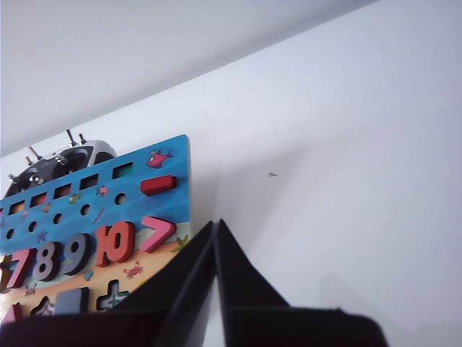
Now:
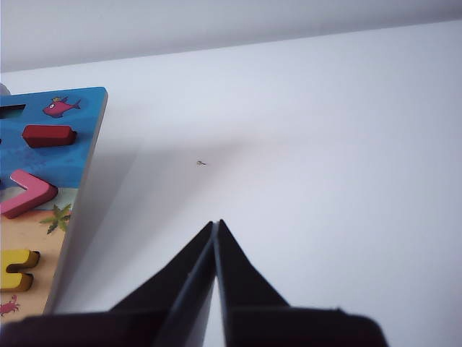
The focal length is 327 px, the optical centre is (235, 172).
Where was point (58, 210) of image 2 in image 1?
[181, 241]
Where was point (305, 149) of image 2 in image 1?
[363, 142]
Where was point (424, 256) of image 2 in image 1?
out of view
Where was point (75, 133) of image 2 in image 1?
[175, 178]
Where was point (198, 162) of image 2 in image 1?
[270, 174]
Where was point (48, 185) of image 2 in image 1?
[168, 223]
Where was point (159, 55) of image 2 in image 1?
[212, 72]
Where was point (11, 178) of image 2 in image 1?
[142, 223]
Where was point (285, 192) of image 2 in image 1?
[351, 189]
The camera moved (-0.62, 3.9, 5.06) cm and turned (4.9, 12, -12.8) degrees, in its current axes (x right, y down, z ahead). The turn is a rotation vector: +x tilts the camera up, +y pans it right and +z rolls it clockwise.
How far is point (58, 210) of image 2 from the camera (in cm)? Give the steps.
Match in image 1: (181, 241)
Lens distortion: small
Corrected for the turn = (181, 241) rotated by (-4.9, -12, 12.8) degrees = (87, 253)
Shift in y = 253 - 210 = 43 px
Pixels from centre = 253 - 172 = 81 px
Depth = (focal length * move down - pixels from centre * move ahead) / shift = (327 * 3.9 - 81 * 5.06) / 43 = (1275.3 - 409.86) / 43 = 865.44 / 43 = 20.1 cm
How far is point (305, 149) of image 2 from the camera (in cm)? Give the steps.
Match in image 1: (363, 142)
Lens distortion: small
Corrected for the turn = (363, 142) rotated by (-4.9, -12, 12.8) degrees = (290, 191)
Shift in y = 191 - 149 = 42 px
Pixels from centre = 191 - 172 = 19 px
Depth = (focal length * move down - pixels from centre * move ahead) / shift = (327 * 3.9 - 19 * 5.06) / 42 = (1275.3 - 96.14) / 42 = 1179.16 / 42 = 28.1 cm
